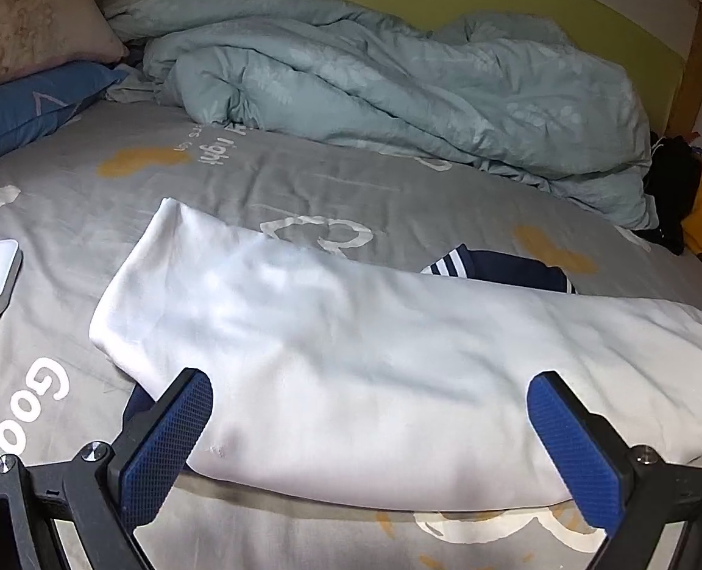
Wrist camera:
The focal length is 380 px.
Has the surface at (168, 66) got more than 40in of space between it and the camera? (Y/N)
N
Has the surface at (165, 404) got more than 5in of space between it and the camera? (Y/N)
N
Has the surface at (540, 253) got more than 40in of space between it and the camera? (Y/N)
N
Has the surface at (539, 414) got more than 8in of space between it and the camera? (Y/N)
N
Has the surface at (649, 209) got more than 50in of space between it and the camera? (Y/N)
N
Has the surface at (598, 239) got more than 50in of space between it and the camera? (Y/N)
N
